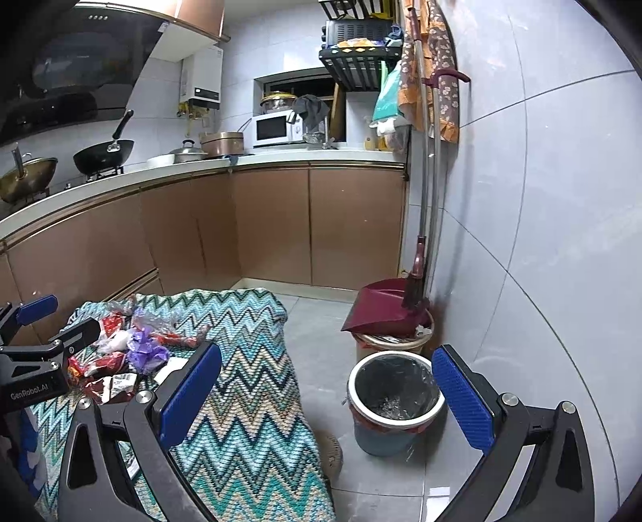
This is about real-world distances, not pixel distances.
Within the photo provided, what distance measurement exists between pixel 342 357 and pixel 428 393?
47.5 cm

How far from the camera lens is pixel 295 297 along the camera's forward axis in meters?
1.423

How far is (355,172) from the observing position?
3.456 feet

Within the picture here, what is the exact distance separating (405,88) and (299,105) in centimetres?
81.1

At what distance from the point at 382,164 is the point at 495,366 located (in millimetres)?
935

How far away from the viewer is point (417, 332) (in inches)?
26.95

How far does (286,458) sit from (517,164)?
538mm

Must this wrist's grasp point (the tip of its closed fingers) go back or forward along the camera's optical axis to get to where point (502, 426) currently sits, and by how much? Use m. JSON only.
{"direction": "back", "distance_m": 0.079}

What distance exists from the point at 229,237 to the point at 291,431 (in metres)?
1.202

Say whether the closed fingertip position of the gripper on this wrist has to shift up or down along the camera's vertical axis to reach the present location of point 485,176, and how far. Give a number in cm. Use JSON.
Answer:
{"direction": "up", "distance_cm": 25.4}

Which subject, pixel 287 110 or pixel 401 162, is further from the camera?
pixel 287 110

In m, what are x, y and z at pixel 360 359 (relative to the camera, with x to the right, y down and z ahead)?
(0.113, 0.286, 0.791)

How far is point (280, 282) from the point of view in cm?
140.9

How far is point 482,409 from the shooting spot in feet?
0.199

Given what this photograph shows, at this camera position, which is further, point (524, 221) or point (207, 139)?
point (207, 139)

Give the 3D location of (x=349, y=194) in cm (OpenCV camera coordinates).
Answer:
(10.5, -36.6, 110.3)

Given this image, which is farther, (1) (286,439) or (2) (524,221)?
(2) (524,221)

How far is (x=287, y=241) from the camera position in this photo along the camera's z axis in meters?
1.287

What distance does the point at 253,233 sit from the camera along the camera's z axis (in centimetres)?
131.1

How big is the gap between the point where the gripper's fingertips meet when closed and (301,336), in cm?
103.2

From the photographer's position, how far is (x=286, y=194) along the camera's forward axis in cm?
117.7

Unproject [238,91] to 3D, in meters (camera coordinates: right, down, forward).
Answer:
(-0.689, -1.415, 1.450)

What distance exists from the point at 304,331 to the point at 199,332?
76.8cm

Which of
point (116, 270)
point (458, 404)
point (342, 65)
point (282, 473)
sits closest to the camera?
point (458, 404)

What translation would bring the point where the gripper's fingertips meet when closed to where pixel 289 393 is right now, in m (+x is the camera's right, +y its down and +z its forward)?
(-0.053, 0.129, 0.182)

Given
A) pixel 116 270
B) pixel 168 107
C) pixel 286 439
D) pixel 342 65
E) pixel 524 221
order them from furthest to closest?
1. pixel 168 107
2. pixel 342 65
3. pixel 116 270
4. pixel 524 221
5. pixel 286 439

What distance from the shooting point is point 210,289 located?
115.8 cm
